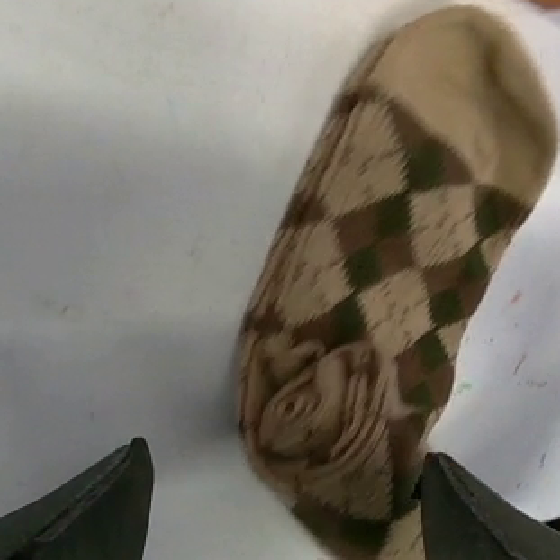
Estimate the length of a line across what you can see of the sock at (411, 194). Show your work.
Real size ≈ 15.3 cm
Edge pixels: (315, 536), (464, 8)
Size in the image = sqrt((464 - 315)^2 + (536 - 8)^2) = 549 px
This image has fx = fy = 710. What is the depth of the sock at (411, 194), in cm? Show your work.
Distance = focal length * real size / size in the image = 710 * 15.3 / 549 = 19.8 cm
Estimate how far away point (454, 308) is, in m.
0.223
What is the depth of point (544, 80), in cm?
23.5
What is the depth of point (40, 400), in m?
0.166
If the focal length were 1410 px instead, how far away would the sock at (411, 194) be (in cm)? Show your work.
Distance = focal length * real size / size in the image = 1410 * 15.3 / 549 = 39.3 cm
